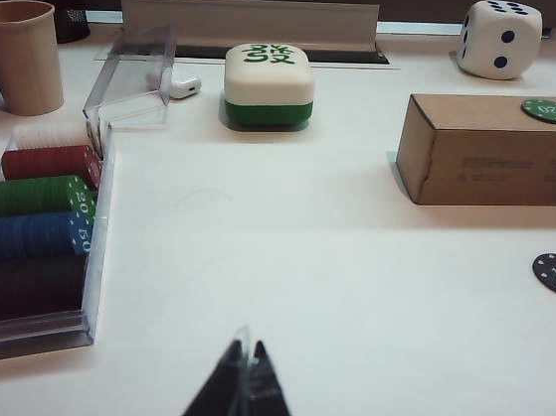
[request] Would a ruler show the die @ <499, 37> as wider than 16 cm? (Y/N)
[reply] N
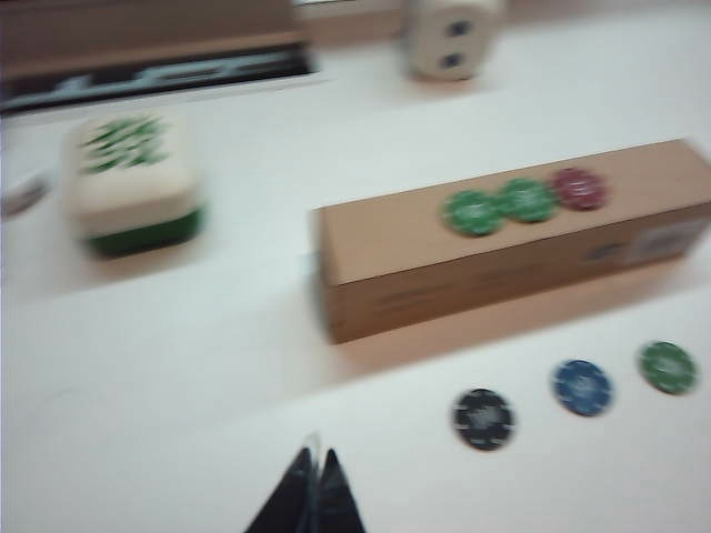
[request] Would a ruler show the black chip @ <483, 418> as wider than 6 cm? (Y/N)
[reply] N
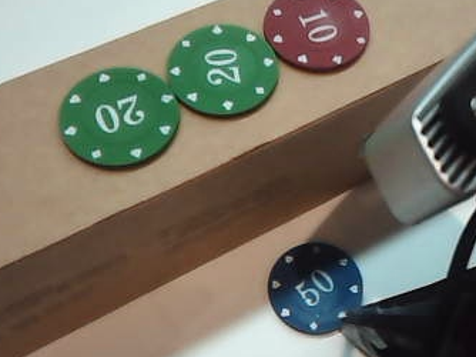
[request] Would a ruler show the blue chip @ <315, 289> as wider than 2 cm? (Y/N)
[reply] Y
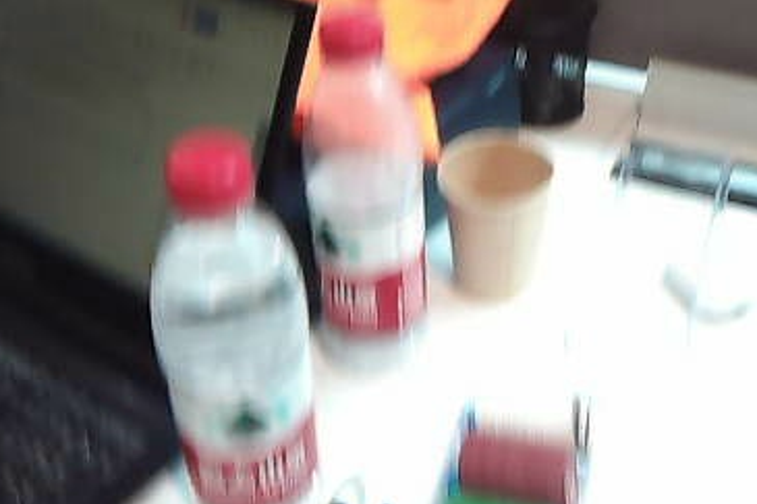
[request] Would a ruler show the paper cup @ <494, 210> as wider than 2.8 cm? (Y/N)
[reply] Y
